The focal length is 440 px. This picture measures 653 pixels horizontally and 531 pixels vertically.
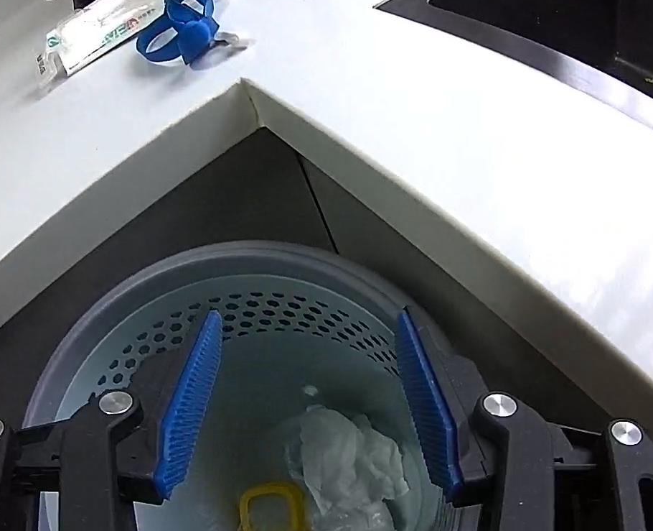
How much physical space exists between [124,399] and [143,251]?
20.9cm

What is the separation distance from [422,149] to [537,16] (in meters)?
0.261

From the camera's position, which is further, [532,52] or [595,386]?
[532,52]

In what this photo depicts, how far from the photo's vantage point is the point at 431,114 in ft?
0.575

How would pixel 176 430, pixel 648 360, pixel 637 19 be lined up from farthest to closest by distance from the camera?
pixel 637 19 → pixel 648 360 → pixel 176 430

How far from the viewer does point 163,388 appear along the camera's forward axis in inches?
3.43

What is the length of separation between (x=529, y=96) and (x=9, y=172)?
12.96 inches

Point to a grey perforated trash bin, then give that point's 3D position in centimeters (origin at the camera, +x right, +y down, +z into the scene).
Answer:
[76,375], at (-16.2, 7.6, 25.0)

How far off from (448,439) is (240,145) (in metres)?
0.234

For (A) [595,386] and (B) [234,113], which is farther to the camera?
(B) [234,113]

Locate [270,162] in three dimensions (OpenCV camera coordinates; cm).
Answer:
(-3.8, -7.0, 29.4)

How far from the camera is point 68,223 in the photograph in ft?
0.711

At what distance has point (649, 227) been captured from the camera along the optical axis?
0.399ft

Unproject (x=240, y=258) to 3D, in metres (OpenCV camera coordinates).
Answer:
(-0.049, -0.004, 0.248)

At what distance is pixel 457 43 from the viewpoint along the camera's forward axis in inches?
7.88

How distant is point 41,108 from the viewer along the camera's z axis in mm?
301

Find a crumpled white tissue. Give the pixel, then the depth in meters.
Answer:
(349,461), 0.365 meters

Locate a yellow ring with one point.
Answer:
[271,515]

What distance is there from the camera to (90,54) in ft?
1.035

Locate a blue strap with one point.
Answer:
(180,23)

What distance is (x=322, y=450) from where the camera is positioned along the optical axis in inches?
14.43
